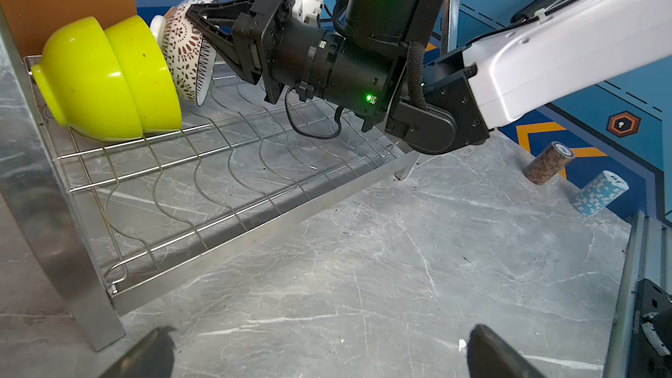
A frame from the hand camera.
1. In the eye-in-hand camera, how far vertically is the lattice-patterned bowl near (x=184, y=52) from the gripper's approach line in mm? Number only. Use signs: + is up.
49
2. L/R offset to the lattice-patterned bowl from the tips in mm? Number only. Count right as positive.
-133
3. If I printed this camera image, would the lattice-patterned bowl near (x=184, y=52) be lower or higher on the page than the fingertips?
higher
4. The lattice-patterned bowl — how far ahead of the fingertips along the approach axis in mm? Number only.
247
